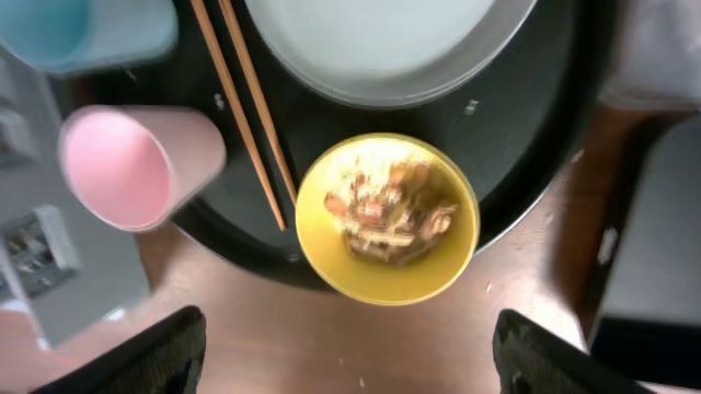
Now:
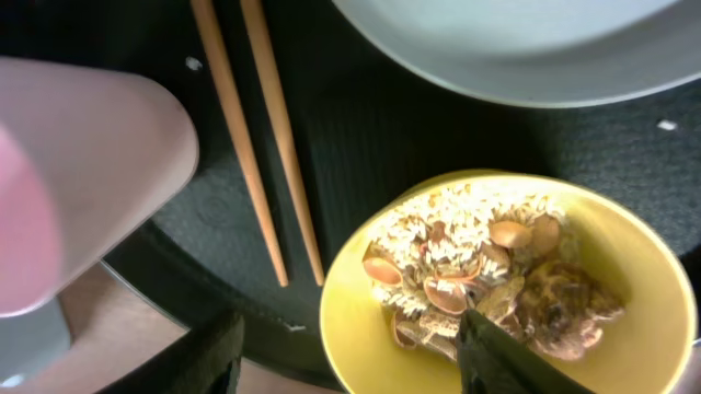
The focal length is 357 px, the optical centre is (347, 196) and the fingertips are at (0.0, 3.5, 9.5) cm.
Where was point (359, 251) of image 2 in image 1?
[320, 196]
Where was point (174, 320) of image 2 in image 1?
[221, 258]
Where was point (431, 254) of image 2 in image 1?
[359, 194]
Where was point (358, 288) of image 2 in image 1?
[321, 217]
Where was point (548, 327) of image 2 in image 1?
[415, 220]
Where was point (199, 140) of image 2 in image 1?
[225, 145]
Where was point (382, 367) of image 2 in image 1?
[345, 266]
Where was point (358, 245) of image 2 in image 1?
[316, 191]
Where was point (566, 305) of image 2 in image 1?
[425, 207]
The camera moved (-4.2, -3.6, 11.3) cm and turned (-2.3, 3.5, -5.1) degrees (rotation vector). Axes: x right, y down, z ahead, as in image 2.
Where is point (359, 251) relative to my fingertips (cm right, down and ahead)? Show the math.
Same point in image 1: (320, 196)
Lens distortion: small
Without the rotation = (320, 196) rotated by (2.3, -3.5, 5.1) degrees = (299, 178)
Disparity in y = 178 - 251 = -73 px
Pixels from centre = 178 - 196 = -18 px
Depth = (focal length × move down - pixels from centre × move ahead) / disparity = (357 × (-3.6) - (-18) × 11.3) / (-73) = (-1285.2 - (-203.4)) / (-73) = -1081.8 / (-73) = 14.8 cm
Right of the camera = (x - centre x) × depth / focal length = (359 - 347) × 14.8 / 357 = 0.5 cm
Down from the camera = (y - centre y) × depth / focal length = (251 - 196) × 14.8 / 357 = 2.3 cm
Offset = (right, down, depth) - fingertips = (0.5, 2.3, 14.8) - (0.0, 3.5, 9.5) = (0.5, -1.2, 5.3) cm
Between the fingers? no
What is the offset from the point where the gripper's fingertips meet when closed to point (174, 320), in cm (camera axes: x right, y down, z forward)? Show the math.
Same point in image 1: (221, 258)
Lens distortion: small
Without the rotation = (221, 258) rotated by (2.3, -3.5, 5.1) degrees = (192, 232)
Disparity in y = 232 - 320 = -88 px
Pixels from centre = 232 - 196 = 36 px
Depth = (focal length × move down - pixels from centre × move ahead) / disparity = (357 × (-3.6) - 36 × 11.3) / (-88) = (-1285.2 - 406.8) / (-88) = -1692 / (-88) = 19.2 cm
Right of the camera = (x - centre x) × depth / focal length = (174 - 347) × 19.2 / 357 = -9.3 cm
Down from the camera = (y - centre y) × depth / focal length = (320 - 196) × 19.2 / 357 = 6.7 cm
Offset = (right, down, depth) - fingertips = (-9.3, 6.7, 19.2) - (0.0, 3.5, 9.5) = (-9.3, 3.2, 9.7) cm
Between the fingers? no
